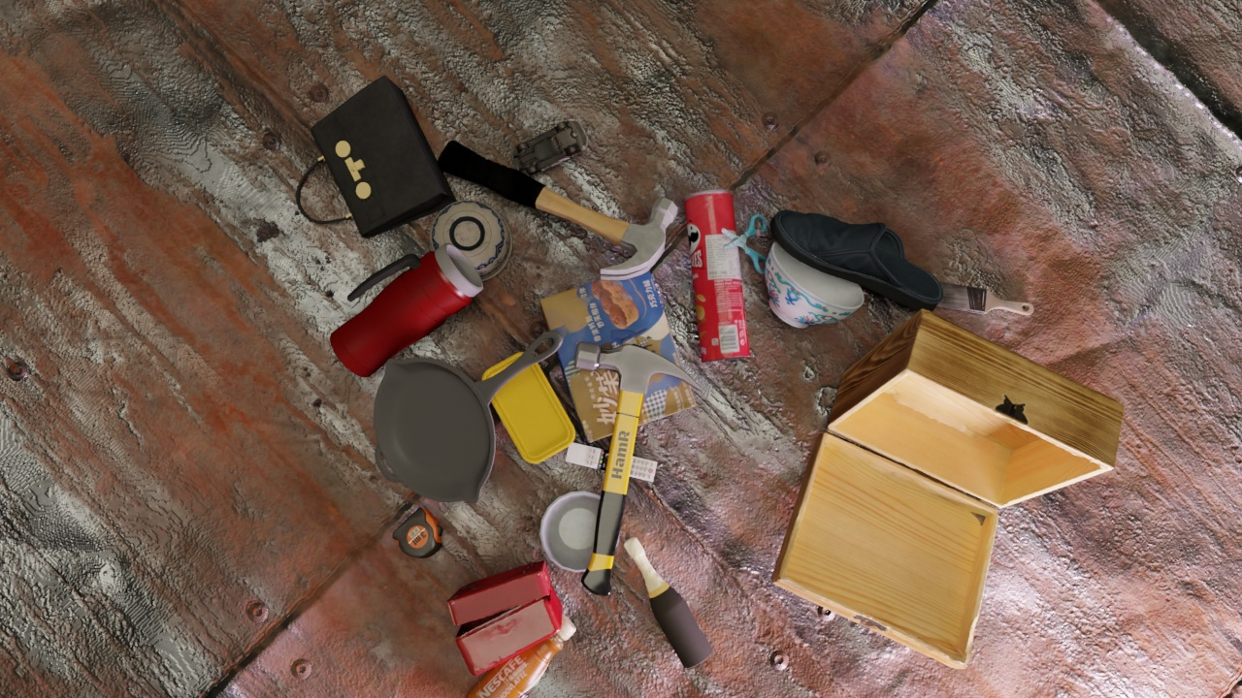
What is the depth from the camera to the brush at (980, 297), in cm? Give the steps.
Edges: (942, 295), (1033, 308)
Real size parallel to the image plane: about 13.2 cm
Apparent size = sqrt((1033 - 942)^2 + (308 - 295)^2) = 92 px
Focal length: about 890 px
Depth = focal length * real size / apparent size = 890 * 13.2 / 92 = 127.7 cm
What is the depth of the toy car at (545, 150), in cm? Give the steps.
Edges: (516, 165), (584, 130)
Real size parallel to the image plane: about 10.7 cm
Apparent size = sqrt((584 - 516)^2 + (165 - 130)^2) = 76 px
Depth = focal length * real size / apparent size = 890 * 10.7 / 76 = 125.3 cm
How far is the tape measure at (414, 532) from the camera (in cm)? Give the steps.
Edges: (402, 552), (437, 520)
Real size parallel to the image plane: about 6.2 cm
Apparent size = sqrt((437 - 402)^2 + (552 - 520)^2) = 47 px
Depth = focal length * real size / apparent size = 890 * 6.2 / 47 = 117.4 cm
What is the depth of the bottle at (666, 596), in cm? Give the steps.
Edges: (629, 538), (701, 663)
Real size parallel to the image plane: about 19.3 cm
Apparent size = sqrt((701 - 629)^2 + (663 - 538)^2) = 144 px
Depth = focal length * real size / apparent size = 890 * 19.3 / 144 = 119.3 cm
